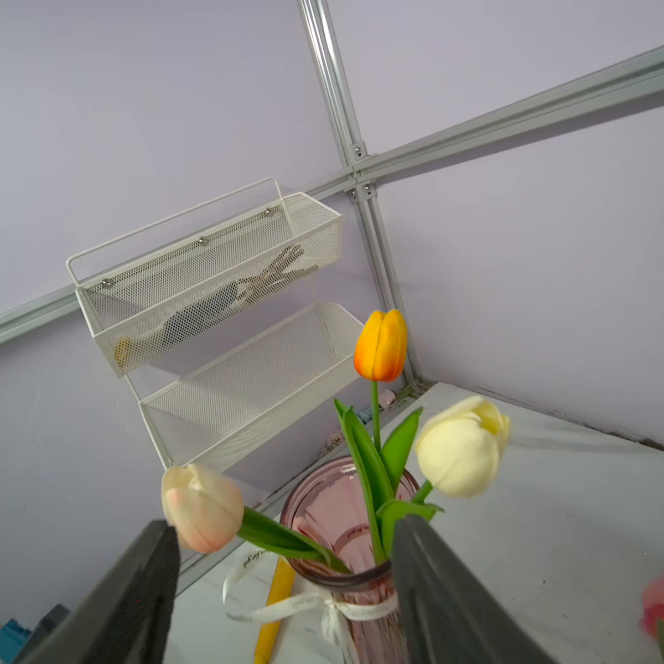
In the image, to move the cream tulip at <201, 496> to the orange tulip at <382, 342>, is the direction down or up? up
Horizontally in the photo, is the path from the cream tulip at <201, 496> to the orange tulip at <382, 342> to the right or to the left? right
Does the cream tulip at <201, 496> measure under 0.028m across? (Y/N) N
With fingers that open to 0.02m, is the orange tulip at <382, 342> too wide for the gripper to close around it? (Y/N) Y
